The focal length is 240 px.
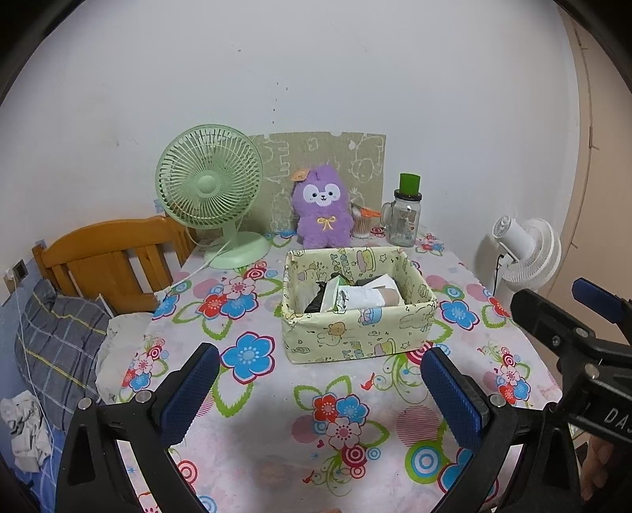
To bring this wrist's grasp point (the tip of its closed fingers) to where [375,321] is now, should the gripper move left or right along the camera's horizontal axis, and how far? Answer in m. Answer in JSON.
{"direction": "right", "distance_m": 0.067}

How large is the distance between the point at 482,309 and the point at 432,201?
42.3 cm

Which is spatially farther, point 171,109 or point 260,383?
point 171,109

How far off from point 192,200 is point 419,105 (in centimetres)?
63.6

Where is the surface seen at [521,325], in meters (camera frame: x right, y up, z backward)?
(0.103, -0.025, -0.089)

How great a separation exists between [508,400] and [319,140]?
68.8 cm

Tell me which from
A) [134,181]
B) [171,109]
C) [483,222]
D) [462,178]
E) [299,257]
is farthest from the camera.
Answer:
[483,222]

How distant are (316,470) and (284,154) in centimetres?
66.0

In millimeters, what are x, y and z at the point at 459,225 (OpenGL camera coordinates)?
(497, 178, -743)

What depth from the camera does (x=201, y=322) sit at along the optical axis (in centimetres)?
39.1

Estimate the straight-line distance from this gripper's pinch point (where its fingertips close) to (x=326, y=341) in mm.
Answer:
167

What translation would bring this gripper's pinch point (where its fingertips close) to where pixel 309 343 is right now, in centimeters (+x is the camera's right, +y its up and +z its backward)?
(-1.1, -4.8, -15.9)

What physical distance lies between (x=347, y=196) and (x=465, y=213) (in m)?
0.457

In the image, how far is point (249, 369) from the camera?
317 mm

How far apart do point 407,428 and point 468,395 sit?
22.4cm

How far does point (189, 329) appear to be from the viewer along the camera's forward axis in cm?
37.4

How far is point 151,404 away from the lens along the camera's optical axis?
0.198ft

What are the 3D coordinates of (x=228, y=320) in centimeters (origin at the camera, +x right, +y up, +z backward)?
(-15.7, -7.8, -39.8)

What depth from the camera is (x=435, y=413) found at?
9.71 inches

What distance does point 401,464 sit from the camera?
197mm

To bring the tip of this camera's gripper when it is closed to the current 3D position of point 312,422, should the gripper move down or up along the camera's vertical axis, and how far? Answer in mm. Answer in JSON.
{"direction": "down", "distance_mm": 140}

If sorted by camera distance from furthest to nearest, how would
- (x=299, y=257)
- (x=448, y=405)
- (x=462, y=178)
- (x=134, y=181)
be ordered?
(x=462, y=178) > (x=134, y=181) > (x=299, y=257) > (x=448, y=405)

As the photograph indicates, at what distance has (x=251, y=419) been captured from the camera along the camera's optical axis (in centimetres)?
25.3

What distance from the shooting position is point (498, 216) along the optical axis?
0.732m

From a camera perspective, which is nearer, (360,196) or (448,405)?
(448,405)

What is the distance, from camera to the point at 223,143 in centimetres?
36.3

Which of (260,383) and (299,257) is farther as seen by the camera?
(299,257)
